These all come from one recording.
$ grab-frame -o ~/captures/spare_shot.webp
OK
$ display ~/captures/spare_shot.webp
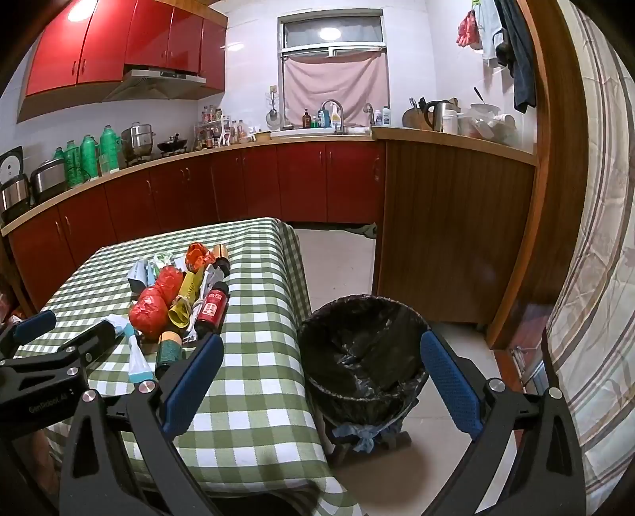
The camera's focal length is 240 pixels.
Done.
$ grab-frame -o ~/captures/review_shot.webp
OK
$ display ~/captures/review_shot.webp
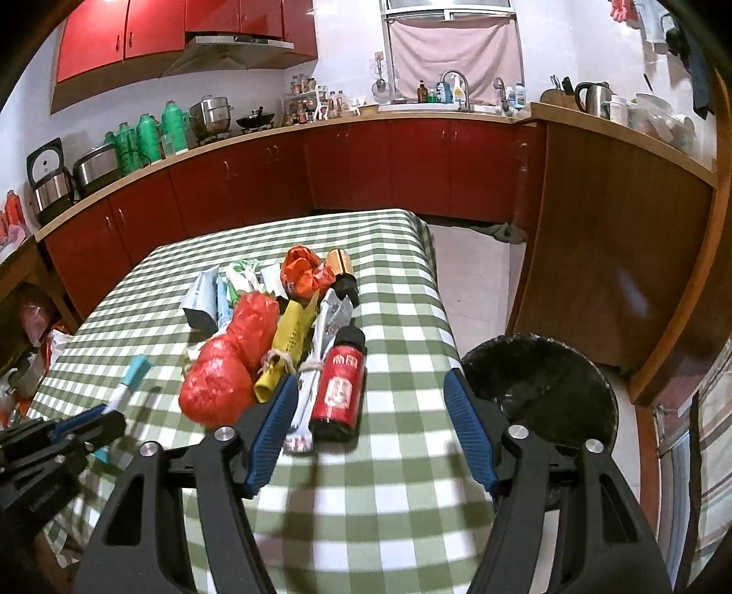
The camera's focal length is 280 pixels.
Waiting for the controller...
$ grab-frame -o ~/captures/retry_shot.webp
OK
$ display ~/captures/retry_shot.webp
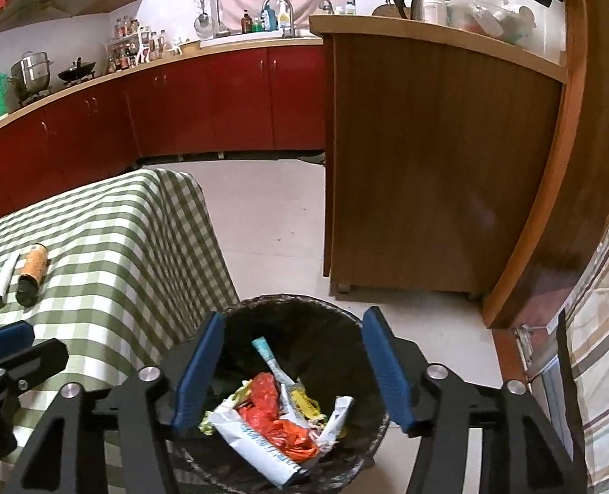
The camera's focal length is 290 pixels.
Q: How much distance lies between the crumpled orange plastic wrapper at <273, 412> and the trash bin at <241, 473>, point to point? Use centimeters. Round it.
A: 8
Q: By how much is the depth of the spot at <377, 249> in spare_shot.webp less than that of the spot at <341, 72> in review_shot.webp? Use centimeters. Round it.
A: 88
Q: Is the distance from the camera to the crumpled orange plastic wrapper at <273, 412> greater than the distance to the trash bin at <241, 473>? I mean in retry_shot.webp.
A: Yep
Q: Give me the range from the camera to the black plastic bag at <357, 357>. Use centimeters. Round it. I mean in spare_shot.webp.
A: 44
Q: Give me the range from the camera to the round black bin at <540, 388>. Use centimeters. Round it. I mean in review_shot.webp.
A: 33
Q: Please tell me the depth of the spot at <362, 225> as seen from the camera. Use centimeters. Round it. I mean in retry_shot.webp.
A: 72
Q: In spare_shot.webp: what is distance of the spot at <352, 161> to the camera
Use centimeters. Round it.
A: 167
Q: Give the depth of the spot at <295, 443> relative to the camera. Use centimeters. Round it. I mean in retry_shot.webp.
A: 22
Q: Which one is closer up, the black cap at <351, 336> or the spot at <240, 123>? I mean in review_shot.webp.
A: black cap at <351, 336>
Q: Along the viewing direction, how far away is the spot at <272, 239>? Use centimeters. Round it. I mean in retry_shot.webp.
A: 116
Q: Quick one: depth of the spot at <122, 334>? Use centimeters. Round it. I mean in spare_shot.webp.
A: 20
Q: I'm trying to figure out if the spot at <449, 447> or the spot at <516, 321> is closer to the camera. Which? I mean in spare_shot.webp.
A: spot at <449, 447>
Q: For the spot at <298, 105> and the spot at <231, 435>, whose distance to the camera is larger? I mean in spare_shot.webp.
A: spot at <298, 105>
